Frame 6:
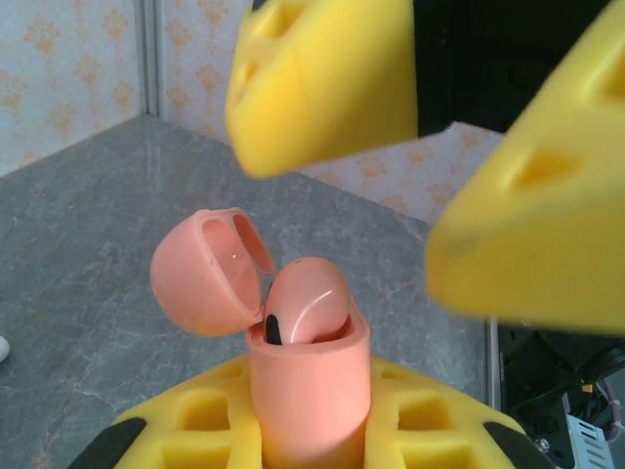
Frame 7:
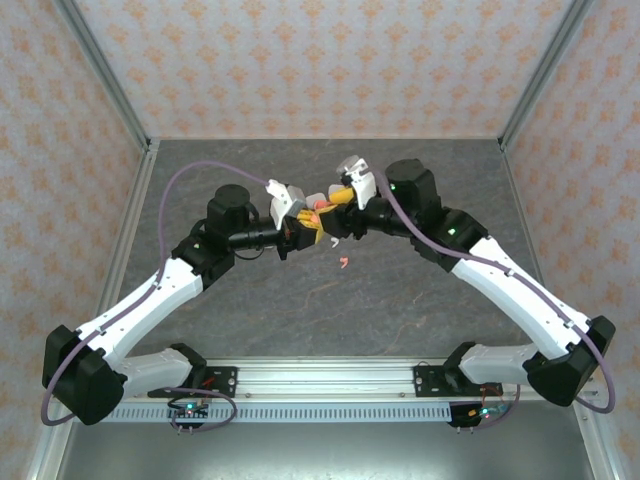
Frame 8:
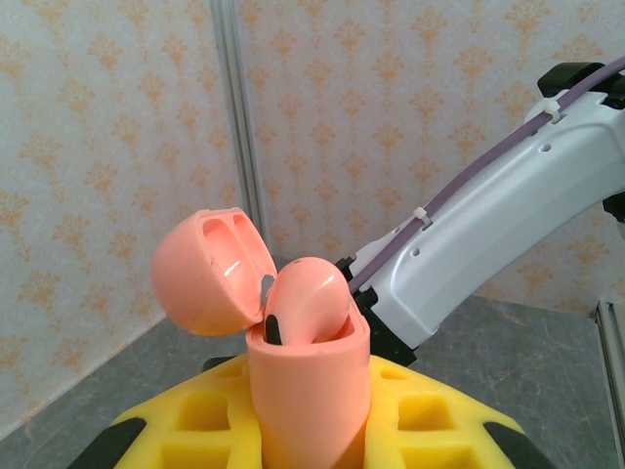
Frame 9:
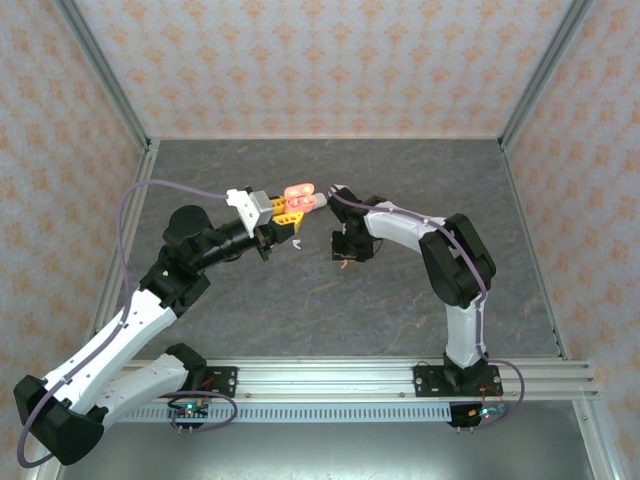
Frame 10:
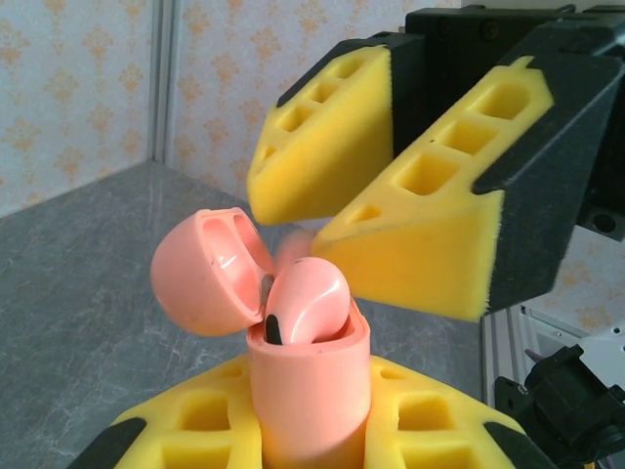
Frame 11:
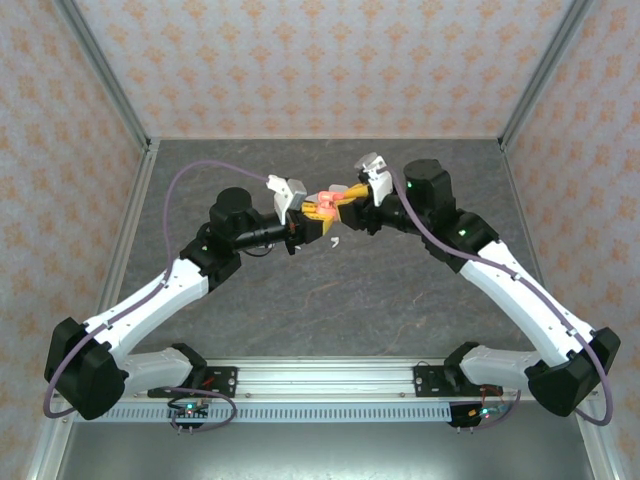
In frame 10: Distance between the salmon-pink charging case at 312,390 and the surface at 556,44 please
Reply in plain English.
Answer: Just about 89 mm.
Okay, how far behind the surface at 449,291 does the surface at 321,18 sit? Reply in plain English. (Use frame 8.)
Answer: 464 mm behind.
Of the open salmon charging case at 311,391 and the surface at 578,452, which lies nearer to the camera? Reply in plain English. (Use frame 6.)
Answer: the open salmon charging case at 311,391
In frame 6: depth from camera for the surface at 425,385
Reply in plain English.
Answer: Roughly 72 mm.
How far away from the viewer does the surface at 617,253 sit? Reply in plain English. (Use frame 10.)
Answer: Roughly 607 mm.
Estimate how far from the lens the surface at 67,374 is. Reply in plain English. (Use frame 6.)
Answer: It's 357 mm away.
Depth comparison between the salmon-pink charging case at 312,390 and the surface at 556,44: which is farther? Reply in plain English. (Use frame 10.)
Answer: The surface at 556,44 is deeper.
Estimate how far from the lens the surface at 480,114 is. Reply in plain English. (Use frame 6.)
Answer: Its depth is about 119 mm.
